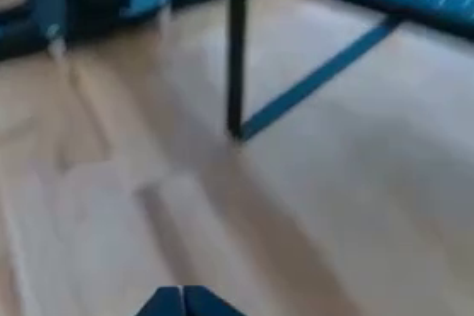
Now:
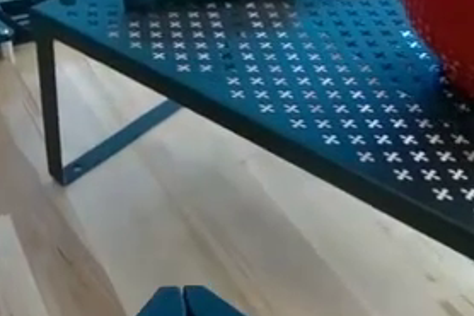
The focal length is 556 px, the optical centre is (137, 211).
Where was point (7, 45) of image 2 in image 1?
[164, 14]
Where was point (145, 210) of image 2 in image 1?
[331, 163]
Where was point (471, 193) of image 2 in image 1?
out of view
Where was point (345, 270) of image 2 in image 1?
out of view
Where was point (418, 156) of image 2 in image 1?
out of view
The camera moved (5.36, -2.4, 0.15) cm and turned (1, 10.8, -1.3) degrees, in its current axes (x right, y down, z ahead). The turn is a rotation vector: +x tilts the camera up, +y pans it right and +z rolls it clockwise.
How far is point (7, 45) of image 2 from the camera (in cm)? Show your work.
Match in image 1: (164, 14)
Lens distortion: small
With the camera's turn undone = (164, 14) rotated by (-1, -10.8, 1.3) degrees = (63, 23)
Shift in x = 63 − 7 = 56 px
Pixels from centre = 63 − 137 = -74 px
Depth = (focal length × move right − pixels from centre × move ahead) / shift = (556 × 5.36 − (-74) × 0.15) / 56 = (2980.16 − (-11.1)) / 56 = 2991.26 / 56 = 53.4 cm
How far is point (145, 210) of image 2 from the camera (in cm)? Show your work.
Match in image 1: (331, 163)
Lens distortion: small
With the camera's turn undone = (331, 163) rotated by (-1, -10.8, 1.3) degrees = (220, 178)
Shift in x = 220 − 145 = 75 px
Pixels from centre = 220 − 137 = 83 px
Depth = (focal length × move right − pixels from centre × move ahead) / shift = (556 × 5.36 − 83 × 0.15) / 75 = (2980.16 − 12.45) / 75 = 2967.71 / 75 = 39.6 cm
